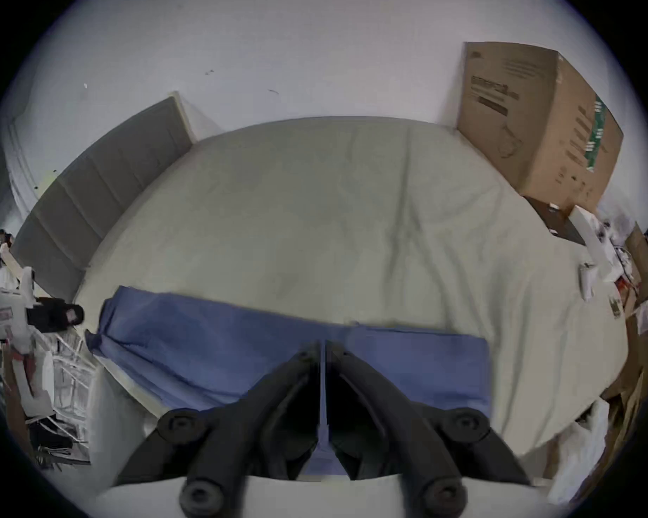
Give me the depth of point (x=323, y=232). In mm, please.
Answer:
333 millimetres
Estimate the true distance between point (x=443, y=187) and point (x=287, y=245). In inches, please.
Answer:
14.5 inches
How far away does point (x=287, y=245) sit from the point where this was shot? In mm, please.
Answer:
322 millimetres
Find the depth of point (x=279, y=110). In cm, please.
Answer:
82.7 centimetres
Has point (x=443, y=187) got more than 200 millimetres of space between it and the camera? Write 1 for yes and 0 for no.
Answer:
1
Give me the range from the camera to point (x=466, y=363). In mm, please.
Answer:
177 millimetres
